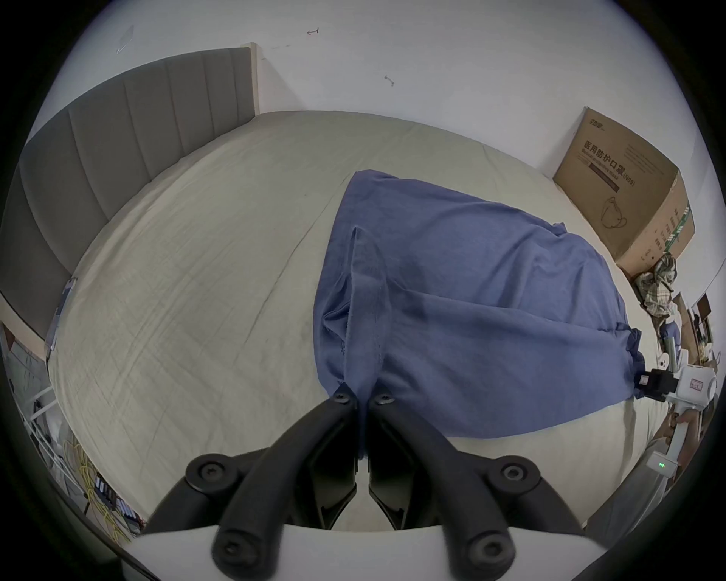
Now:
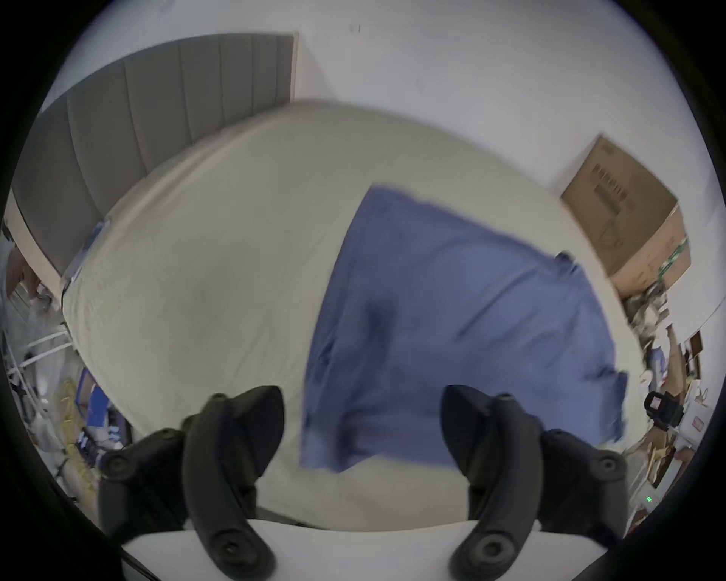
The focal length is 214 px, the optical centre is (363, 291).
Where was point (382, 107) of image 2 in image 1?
[352, 104]
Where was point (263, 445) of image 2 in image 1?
on the gripper
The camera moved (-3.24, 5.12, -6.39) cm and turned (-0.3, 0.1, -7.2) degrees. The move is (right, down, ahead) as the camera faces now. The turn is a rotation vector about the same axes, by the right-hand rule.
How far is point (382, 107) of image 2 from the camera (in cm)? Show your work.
In image 1: (352, 104)
Lens distortion: too large to triangulate
Estimated depth ≈ 74.3 cm
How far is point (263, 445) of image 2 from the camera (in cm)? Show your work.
In image 1: it moves with the camera, so can't triangulate
Estimated depth ≈ 7.0 cm
